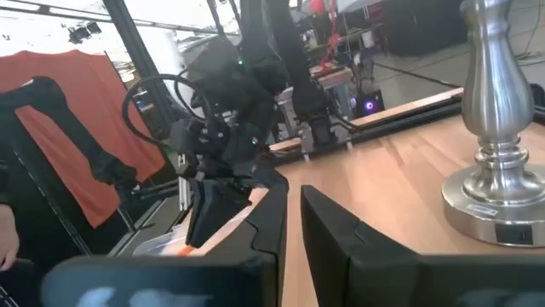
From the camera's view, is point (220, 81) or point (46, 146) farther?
point (46, 146)

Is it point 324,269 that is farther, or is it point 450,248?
point 450,248

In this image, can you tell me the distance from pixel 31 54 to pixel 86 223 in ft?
3.85

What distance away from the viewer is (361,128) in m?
0.69

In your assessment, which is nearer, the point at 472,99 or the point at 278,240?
the point at 278,240

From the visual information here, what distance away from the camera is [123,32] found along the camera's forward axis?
0.61m

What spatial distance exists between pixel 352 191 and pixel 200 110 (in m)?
0.31

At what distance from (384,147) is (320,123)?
0.16 m

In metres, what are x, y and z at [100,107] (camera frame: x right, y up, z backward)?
(-1.348, 0.358, -2.139)

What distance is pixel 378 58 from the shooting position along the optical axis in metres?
3.60

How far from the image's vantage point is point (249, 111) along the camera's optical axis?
33.6cm

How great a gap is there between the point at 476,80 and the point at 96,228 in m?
2.29

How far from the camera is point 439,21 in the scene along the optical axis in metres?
3.47

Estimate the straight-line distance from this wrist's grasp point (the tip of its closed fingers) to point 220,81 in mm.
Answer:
230

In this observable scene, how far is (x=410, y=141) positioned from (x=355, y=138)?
0.13 m

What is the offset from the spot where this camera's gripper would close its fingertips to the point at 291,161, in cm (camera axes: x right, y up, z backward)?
(4.0, -0.3, -60.8)

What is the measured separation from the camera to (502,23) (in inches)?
8.82

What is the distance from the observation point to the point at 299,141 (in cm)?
77.8

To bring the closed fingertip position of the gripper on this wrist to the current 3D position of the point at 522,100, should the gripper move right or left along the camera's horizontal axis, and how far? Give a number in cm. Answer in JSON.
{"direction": "right", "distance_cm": 21.5}

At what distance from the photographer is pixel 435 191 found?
16.12 inches

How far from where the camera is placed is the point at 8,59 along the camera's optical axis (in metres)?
1.69

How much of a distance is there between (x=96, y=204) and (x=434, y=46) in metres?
4.17

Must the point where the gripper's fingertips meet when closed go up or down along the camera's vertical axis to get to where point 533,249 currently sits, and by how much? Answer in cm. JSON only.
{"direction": "down", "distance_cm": 7.7}

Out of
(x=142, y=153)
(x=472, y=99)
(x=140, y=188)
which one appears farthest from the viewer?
(x=142, y=153)

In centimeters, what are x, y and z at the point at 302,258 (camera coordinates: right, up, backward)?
(4.1, -14.4, -37.4)

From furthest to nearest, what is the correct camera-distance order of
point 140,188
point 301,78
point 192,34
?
point 192,34
point 140,188
point 301,78

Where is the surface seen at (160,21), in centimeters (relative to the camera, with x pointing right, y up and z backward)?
(-131.6, 154.7, -320.3)
